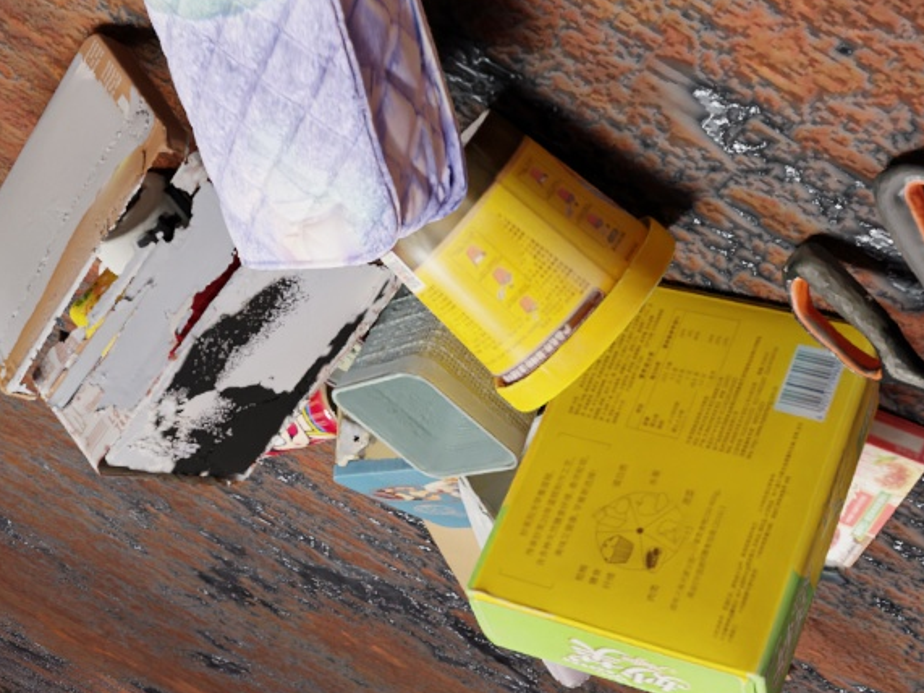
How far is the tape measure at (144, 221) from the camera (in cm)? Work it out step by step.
Endpoints: (172, 180), (110, 272)
Physical size ≈ 7.0 cm
Apparent size = sqrt((172 - 110)^2 + (272 - 180)^2) = 111 px
Focal length ≈ 1480 px
Distance = focal length * physical size / apparent size = 1480 * 7.0 / 111 = 93.3 cm
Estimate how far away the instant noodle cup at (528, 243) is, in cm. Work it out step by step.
Endpoints: (463, 136), (665, 272)
Physical size ≈ 12.3 cm
Apparent size = sqrt((665 - 463)^2 + (272 - 136)^2) = 244 px
Distance = focal length * physical size / apparent size = 1480 * 12.3 / 244 = 74.6 cm
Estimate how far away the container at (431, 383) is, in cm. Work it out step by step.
Endpoints: (371, 327), (512, 469)
Physical size ≈ 11.5 cm
Apparent size = sqrt((512 - 371)^2 + (469 - 327)^2) = 200 px
Distance = focal length * physical size / apparent size = 1480 * 11.5 / 200 = 85.1 cm
